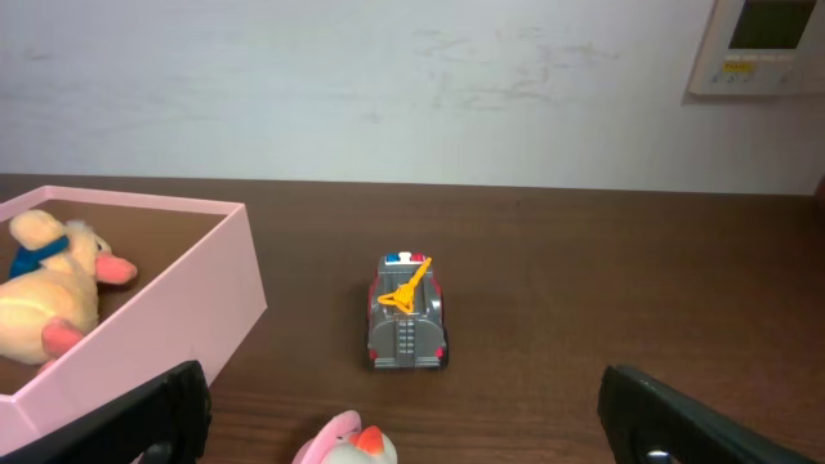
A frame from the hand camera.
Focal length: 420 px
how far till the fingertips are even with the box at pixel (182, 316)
about 14.1 cm
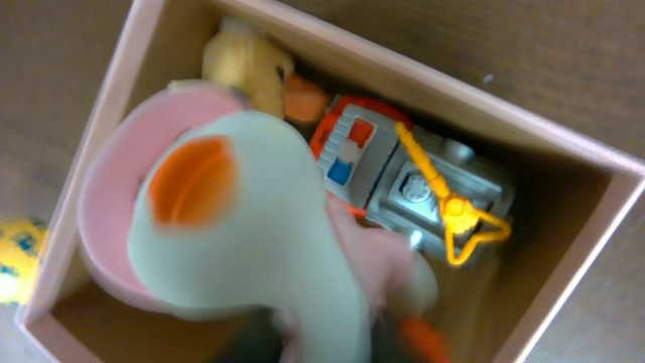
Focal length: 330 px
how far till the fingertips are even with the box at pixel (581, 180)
about 2.9 cm
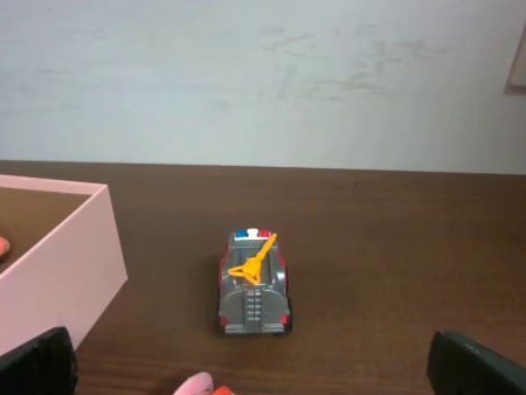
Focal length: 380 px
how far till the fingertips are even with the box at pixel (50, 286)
about 14.1 cm
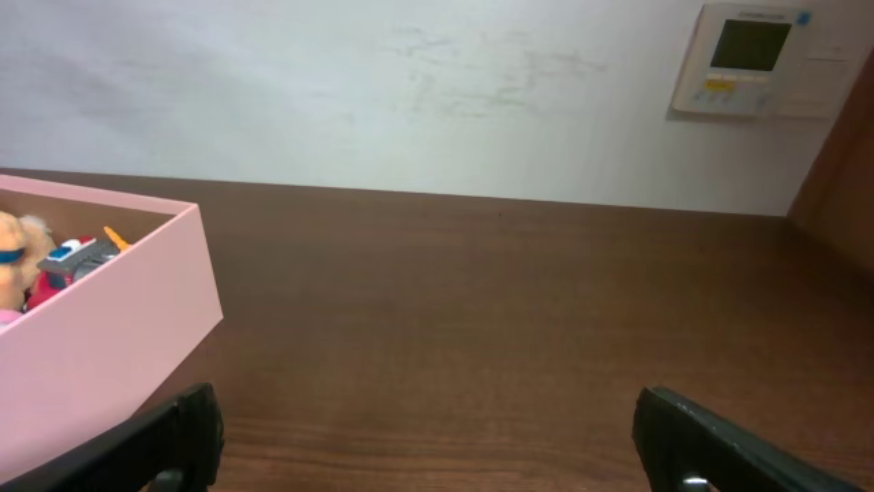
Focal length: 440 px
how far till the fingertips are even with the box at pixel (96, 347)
about 12.5 cm
